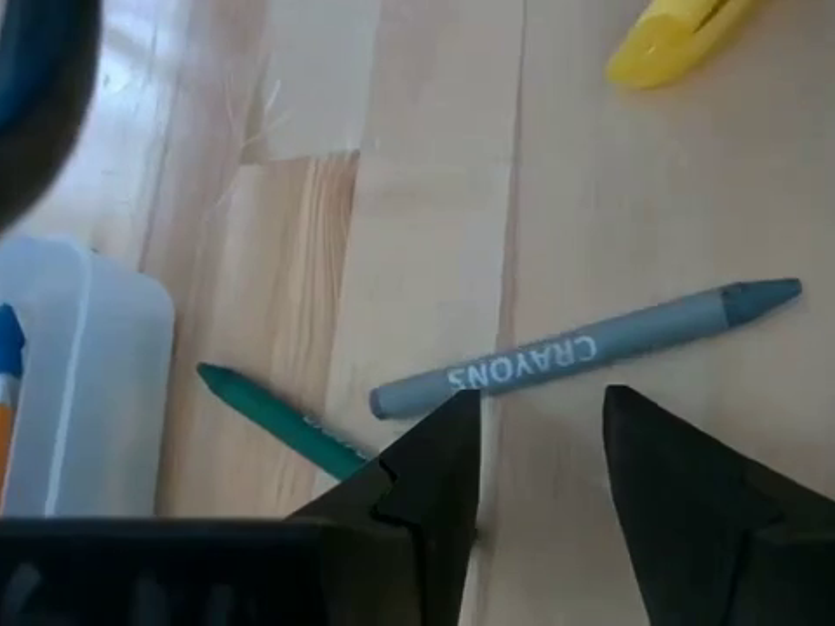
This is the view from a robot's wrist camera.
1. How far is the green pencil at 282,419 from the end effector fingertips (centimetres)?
6.3
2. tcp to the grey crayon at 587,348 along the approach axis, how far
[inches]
0.2
